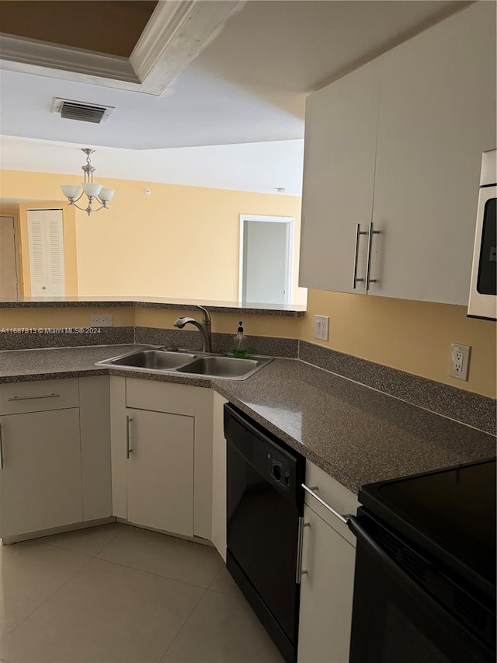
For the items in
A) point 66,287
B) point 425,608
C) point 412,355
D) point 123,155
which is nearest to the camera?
point 425,608

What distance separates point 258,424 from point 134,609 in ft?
3.20

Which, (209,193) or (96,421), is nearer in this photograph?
(96,421)

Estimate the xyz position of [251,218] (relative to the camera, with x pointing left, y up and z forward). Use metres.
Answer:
(-0.04, 1.64, 6.60)

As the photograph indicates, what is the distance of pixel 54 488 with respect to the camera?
7.43 feet

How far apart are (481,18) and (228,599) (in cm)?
219

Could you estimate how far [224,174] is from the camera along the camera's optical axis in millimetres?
5434

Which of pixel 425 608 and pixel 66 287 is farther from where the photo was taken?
pixel 66 287

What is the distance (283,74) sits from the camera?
5.70 feet

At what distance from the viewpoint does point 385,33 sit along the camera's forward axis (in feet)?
4.63

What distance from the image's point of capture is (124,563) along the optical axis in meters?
2.17

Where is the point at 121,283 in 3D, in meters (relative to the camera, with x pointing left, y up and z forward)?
(1.70, 0.65, 6.07)

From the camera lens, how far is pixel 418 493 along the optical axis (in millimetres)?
1035

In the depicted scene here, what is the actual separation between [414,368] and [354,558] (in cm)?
82

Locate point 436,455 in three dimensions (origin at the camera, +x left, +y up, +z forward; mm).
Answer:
(-541, -357, 1303)

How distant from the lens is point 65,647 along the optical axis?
5.56ft

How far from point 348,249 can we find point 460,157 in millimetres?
504

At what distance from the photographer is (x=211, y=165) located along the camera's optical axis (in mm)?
4980

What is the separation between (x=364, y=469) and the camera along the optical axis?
120cm

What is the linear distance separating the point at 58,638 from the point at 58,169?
4.94 metres

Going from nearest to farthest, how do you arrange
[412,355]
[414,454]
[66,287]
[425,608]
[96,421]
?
[425,608]
[414,454]
[412,355]
[96,421]
[66,287]

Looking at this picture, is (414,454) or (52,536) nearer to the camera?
(414,454)

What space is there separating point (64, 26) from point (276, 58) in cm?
84
